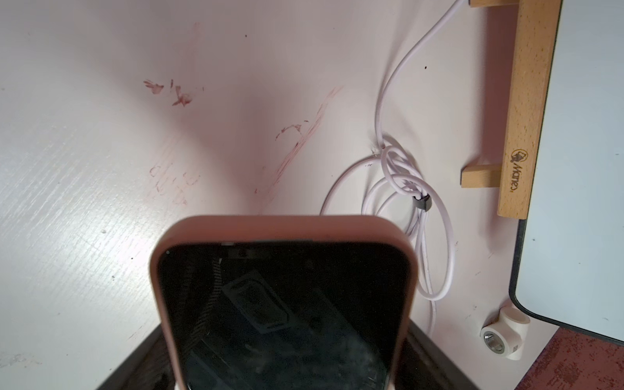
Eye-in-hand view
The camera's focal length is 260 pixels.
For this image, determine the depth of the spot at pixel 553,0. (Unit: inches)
Approximately 7.2 inches.
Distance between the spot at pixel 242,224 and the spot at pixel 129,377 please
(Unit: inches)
Roughly 1.8 inches in a straight line.
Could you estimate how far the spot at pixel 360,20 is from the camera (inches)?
It's about 7.3 inches away.
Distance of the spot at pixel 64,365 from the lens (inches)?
6.4 inches or so.
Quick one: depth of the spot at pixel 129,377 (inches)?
Somewhere near 2.5 inches.
